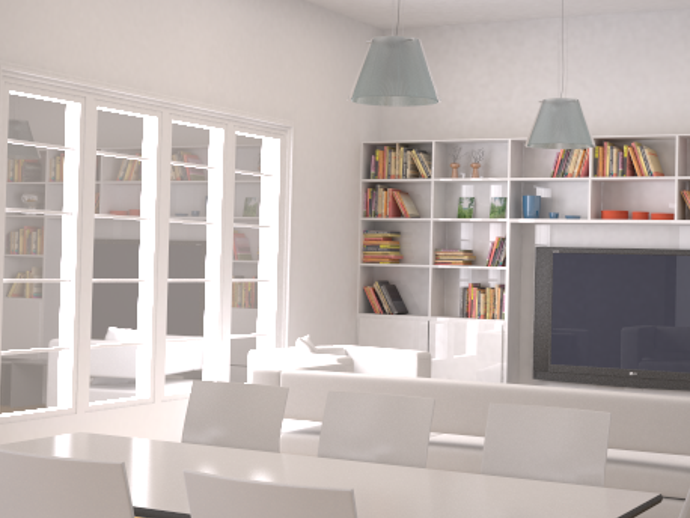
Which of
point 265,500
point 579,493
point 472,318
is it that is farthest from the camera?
point 472,318

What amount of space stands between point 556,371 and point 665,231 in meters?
1.40

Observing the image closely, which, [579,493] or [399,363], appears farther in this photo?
[399,363]

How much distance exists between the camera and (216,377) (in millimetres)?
9466

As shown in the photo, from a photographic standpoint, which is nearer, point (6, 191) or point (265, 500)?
point (265, 500)

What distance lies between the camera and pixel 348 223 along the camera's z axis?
441 inches

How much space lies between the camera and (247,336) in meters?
9.89

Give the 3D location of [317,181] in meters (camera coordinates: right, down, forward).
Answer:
(-0.22, -0.62, 10.69)

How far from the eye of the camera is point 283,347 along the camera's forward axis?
10.2m

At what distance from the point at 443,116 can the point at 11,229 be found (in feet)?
15.9

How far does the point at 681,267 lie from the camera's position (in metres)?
10.3

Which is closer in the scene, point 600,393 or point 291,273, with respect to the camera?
point 600,393

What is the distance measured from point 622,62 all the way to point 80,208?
4.82 m

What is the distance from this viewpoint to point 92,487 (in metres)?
3.46

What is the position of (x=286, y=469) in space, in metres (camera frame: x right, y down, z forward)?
(-0.20, 0.74, 4.70)

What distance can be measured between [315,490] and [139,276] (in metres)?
5.72

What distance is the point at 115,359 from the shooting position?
8.48m

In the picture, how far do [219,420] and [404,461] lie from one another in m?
0.89

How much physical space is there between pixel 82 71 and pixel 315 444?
2713mm

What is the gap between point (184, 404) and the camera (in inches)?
358

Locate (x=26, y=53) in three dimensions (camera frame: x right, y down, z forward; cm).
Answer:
(-183, -118, 760)

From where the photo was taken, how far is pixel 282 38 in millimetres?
10155

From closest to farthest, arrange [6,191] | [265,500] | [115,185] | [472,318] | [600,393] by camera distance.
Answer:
1. [265,500]
2. [600,393]
3. [6,191]
4. [115,185]
5. [472,318]
